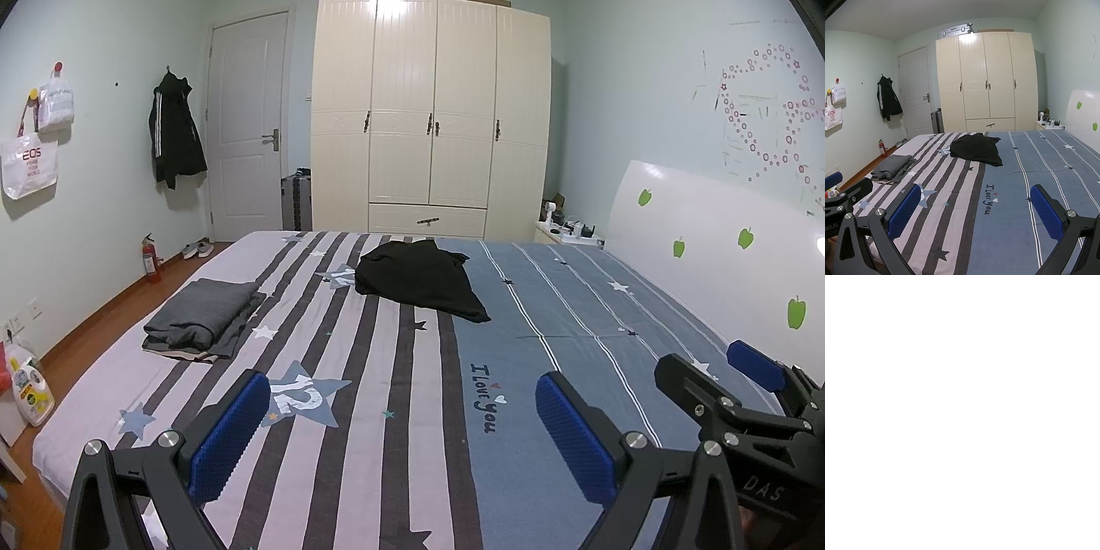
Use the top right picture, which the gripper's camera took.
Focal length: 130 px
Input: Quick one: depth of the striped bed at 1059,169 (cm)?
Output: 63.3
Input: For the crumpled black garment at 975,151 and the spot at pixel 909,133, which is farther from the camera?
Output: spot at pixel 909,133
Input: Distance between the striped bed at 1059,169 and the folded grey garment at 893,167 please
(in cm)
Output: 109.5
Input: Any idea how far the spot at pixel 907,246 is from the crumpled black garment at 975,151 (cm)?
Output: 74.4
